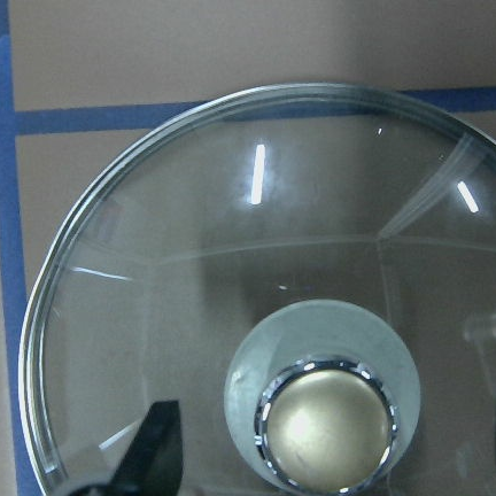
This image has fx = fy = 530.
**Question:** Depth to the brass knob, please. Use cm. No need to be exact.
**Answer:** approximately 16 centimeters

